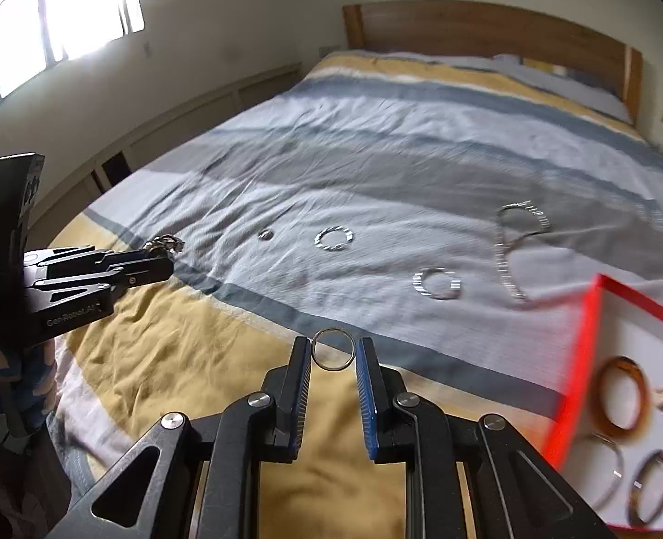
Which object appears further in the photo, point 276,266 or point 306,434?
point 276,266

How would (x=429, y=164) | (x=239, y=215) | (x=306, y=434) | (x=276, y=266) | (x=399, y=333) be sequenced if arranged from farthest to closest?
(x=429, y=164)
(x=239, y=215)
(x=276, y=266)
(x=399, y=333)
(x=306, y=434)

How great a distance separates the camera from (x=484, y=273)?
0.809 feet

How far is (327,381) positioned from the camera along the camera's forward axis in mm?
198

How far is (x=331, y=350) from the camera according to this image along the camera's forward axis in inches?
8.57

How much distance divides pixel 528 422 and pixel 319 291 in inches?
8.39

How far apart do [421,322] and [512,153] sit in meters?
0.417

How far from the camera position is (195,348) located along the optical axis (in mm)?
235

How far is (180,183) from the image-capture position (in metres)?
0.496

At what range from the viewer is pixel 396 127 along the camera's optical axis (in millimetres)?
550

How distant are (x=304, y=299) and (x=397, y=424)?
0.638ft

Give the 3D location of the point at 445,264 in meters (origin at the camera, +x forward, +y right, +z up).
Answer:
(0.261, 0.111, 0.005)

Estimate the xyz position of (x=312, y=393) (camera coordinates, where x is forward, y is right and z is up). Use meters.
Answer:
(0.192, -0.014, -0.090)

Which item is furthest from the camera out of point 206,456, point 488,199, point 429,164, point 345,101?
point 345,101

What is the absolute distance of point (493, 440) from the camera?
0.056 metres

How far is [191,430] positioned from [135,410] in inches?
8.38

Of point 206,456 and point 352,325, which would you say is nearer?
point 206,456

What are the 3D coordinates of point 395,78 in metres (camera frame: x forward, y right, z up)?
(1.003, 0.273, 0.825)

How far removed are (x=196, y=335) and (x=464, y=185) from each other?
0.378 metres

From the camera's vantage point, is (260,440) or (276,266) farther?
(276,266)

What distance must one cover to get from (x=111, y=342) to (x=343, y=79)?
1.243m

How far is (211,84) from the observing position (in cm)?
125.4

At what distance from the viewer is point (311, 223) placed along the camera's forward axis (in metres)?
0.336
